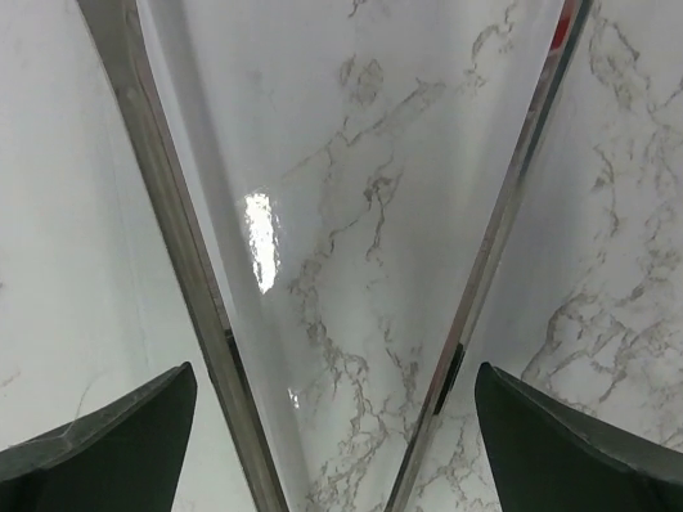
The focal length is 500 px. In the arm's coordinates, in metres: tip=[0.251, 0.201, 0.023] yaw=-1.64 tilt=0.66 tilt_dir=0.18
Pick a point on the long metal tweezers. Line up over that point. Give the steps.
Long metal tweezers: pixel (112, 19)
Spot straight below the gripper: (342, 363)
Error right in the picture ≈ -0.068 m
Error up in the picture ≈ 0.106 m
Picture right, in the arm's axes = (cos(yaw), sin(yaw)) = (cos(-1.64), sin(-1.64)) = (-0.069, -0.998)
Picture up, in the arm's axes = (-sin(yaw), cos(yaw)) = (0.998, -0.069)
Move = error right · picture right + error up · picture up = -0.068 · (-0.069, -0.998) + 0.106 · (0.998, -0.069) = (0.110, 0.061) m
New position = tip + move = (0.251, 0.201) + (0.110, 0.061) = (0.361, 0.262) m
Distance to move = √(0.110² + 0.061²) = 0.126 m
Already lined up (within 0.02 m)? 0.126 ≥ 0.02, so no
